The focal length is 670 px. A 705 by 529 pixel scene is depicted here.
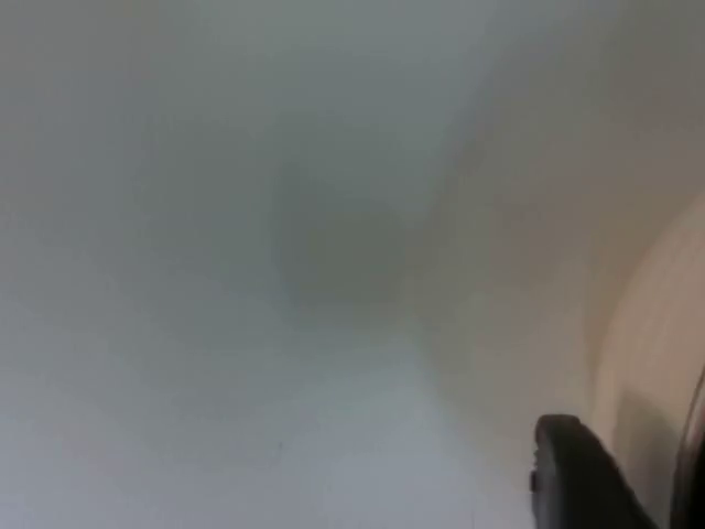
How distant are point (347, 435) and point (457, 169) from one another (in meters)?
0.070

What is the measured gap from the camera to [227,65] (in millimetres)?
145

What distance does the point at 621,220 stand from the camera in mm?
171

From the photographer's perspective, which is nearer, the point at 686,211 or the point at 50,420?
the point at 50,420

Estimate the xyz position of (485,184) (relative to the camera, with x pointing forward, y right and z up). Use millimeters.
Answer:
(162, 31, 22)

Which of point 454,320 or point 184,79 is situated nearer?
point 184,79

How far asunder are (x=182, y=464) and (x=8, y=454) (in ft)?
0.121

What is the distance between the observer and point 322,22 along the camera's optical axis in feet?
0.483

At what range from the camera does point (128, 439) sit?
0.504ft

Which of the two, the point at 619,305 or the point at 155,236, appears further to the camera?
the point at 619,305

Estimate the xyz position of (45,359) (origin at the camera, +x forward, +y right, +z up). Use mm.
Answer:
(147, -67, -18)

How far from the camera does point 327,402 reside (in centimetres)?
16.3

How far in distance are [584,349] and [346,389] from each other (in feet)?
0.206

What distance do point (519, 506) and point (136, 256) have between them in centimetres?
11.6

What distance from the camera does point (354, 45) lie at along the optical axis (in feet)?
0.491

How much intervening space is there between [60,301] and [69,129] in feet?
0.119

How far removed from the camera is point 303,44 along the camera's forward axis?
0.147 meters

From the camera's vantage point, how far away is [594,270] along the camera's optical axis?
0.563 feet

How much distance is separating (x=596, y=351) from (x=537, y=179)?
0.157 ft

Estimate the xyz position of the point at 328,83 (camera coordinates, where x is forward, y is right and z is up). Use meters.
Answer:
(0.150, -0.006, 0.043)

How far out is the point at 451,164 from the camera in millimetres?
159
